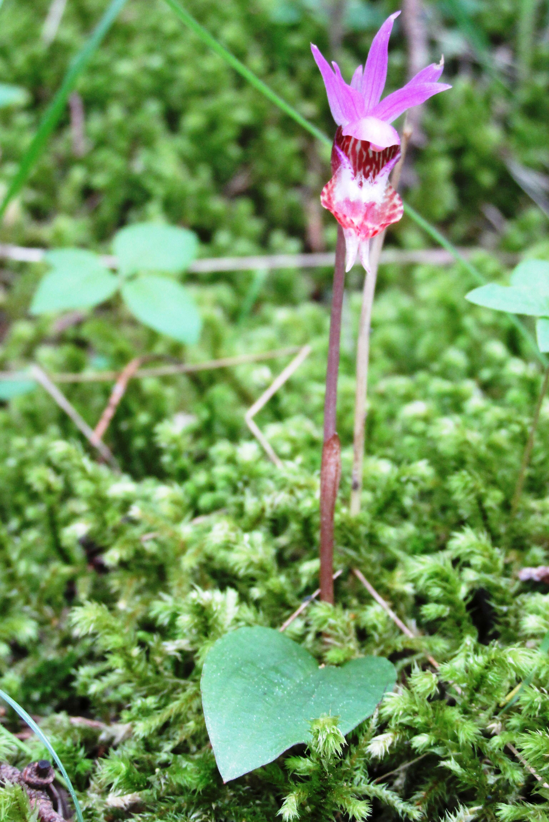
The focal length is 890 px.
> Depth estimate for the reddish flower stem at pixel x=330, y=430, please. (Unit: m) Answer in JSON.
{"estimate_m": 0.204}
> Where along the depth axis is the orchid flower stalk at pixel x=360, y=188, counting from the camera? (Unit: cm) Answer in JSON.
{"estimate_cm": 18.6}
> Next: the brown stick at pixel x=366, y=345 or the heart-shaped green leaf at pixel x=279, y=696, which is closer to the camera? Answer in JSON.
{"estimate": "heart-shaped green leaf"}
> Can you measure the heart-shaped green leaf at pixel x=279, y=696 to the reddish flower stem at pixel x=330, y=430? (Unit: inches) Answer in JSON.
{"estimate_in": 2.3}
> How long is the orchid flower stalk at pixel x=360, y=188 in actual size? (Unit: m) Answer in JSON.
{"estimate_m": 0.123}
